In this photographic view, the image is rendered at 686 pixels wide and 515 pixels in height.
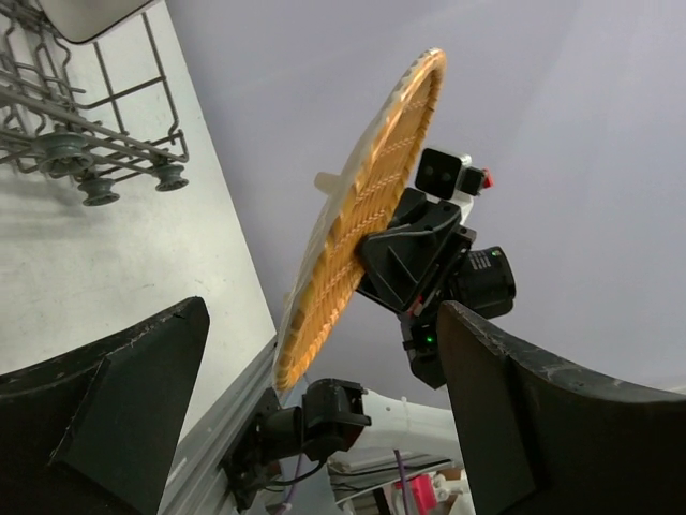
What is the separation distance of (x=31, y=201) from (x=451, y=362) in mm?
340

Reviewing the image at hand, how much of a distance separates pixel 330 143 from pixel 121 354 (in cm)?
73.6

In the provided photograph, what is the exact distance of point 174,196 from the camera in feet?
1.815

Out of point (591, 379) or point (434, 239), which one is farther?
point (434, 239)

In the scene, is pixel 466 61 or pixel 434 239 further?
pixel 466 61

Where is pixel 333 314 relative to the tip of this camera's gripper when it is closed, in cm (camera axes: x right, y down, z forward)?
(0.5, 1.7, 11.8)

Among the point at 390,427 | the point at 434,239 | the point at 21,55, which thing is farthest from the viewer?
the point at 390,427

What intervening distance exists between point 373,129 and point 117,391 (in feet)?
0.329

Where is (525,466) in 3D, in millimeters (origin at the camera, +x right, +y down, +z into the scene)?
(36, 39, 79)

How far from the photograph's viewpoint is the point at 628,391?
6.7cm

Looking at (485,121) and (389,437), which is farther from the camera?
(485,121)

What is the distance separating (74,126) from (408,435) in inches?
19.46

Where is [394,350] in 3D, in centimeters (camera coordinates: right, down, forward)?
(11.9, 17.6, 83.4)

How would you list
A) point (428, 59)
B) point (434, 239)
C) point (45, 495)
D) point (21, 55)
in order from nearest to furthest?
point (45, 495) → point (428, 59) → point (434, 239) → point (21, 55)

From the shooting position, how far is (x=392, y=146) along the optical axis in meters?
0.222

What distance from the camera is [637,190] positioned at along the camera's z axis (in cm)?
73.4

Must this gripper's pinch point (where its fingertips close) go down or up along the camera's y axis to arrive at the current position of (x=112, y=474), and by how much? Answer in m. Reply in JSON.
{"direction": "down", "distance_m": 0.029}

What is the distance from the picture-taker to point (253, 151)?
0.803 m

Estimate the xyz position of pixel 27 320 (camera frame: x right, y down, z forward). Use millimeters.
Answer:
(-213, 41, 288)

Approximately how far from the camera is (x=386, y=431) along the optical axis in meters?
0.536

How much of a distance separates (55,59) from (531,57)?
2.340 ft

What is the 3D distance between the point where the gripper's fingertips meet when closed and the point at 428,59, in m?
0.100

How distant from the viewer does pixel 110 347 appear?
0.317ft

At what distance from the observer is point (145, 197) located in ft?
1.586

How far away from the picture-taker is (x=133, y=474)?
9.9 centimetres

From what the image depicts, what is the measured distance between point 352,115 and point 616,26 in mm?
470

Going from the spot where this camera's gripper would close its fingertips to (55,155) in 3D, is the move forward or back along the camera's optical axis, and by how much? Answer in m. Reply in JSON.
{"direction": "forward", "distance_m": 0.099}
